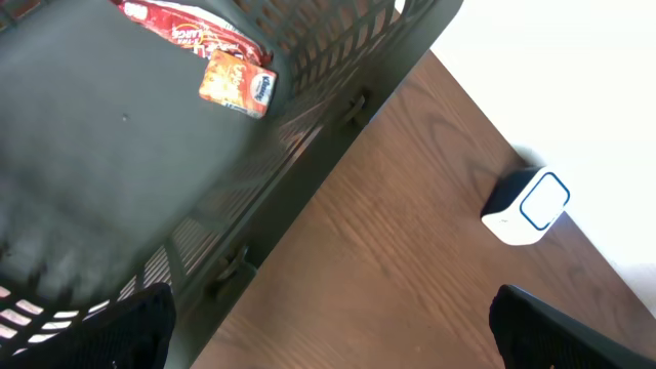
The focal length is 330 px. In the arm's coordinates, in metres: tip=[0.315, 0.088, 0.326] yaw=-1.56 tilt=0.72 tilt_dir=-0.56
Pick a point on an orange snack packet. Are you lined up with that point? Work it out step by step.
Orange snack packet: pixel (238, 83)
Spot straight below the gripper: (210, 246)
Gap right in the image ≈ 0.014 m
Gap up in the image ≈ 0.178 m
Image right, in the arm's axes = (cos(yaw), sin(yaw)) = (cos(-1.56), sin(-1.56)) = (0.011, -1.000)
Image up, in the arm's axes = (-sin(yaw), cos(yaw)) = (1.000, 0.011)
Move = gap right × image right + gap up × image up = 0.014 × (0.011, -1.000) + 0.178 × (1.000, 0.011) = (0.178, -0.012) m
Target = tip + move = (0.315, 0.088) + (0.178, -0.012) = (0.493, 0.076) m
Length of the move = √(0.178² + (-0.012)²) = 0.178 m
Lined up (within 0.02 m)? 0.178 ≥ 0.02, so no
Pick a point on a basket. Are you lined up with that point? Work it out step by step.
Basket: pixel (124, 211)
Spot straight below the gripper: (210, 246)
Gap right in the image ≈ -0.087 m
Gap up in the image ≈ 0.036 m
Image right, in the arm's axes = (cos(yaw), sin(yaw)) = (cos(-1.56), sin(-1.56)) = (0.011, -1.000)
Image up, in the arm's axes = (-sin(yaw), cos(yaw)) = (1.000, 0.011)
Move = gap right × image right + gap up × image up = -0.087 × (0.011, -1.000) + 0.036 × (1.000, 0.011) = (0.035, 0.087) m
Target = tip + move = (0.315, 0.088) + (0.035, 0.087) = (0.350, 0.175) m
Length of the move = √(0.035² + 0.087²) = 0.094 m
Lined up (within 0.02 m)? 0.094 ≥ 0.02, so no
